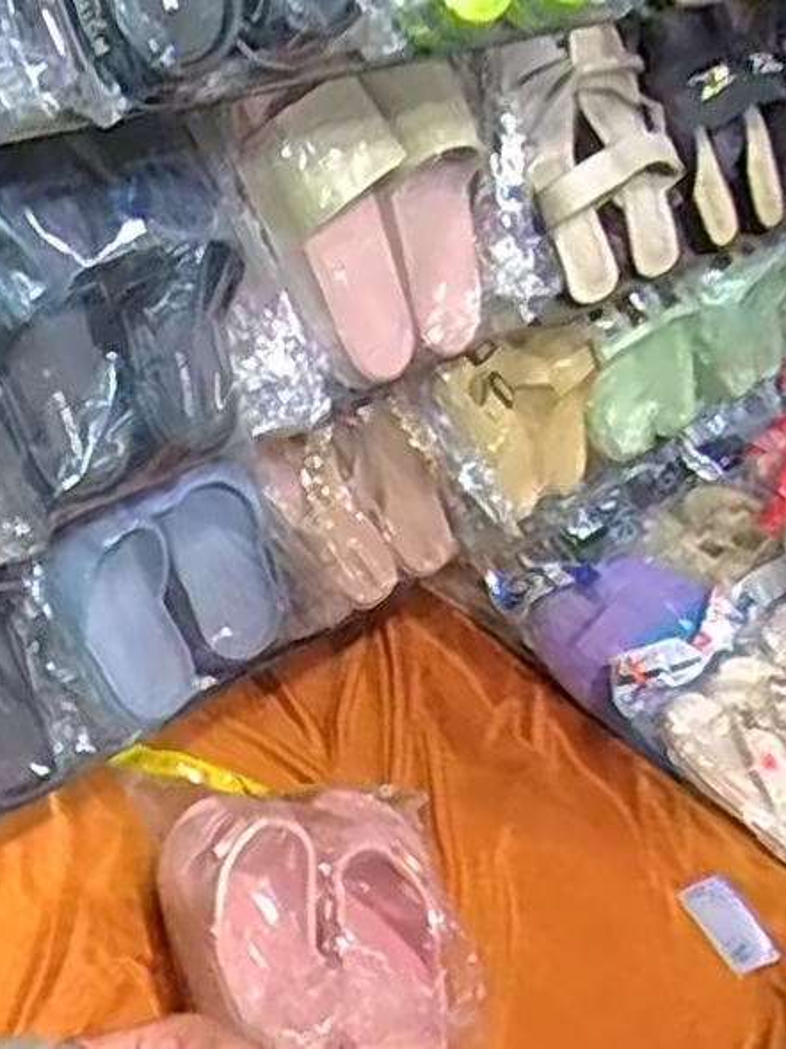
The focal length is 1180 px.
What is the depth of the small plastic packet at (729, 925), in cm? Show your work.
Opposite edges: (696, 880), (762, 969)
True size ≈ 8.9 cm
Size in the image = √((762 - 696)² + (969 - 880)²) = 111 px
Depth = focal length · true size / size in the image = 1180 · 8.9 / 111 = 94.6 cm
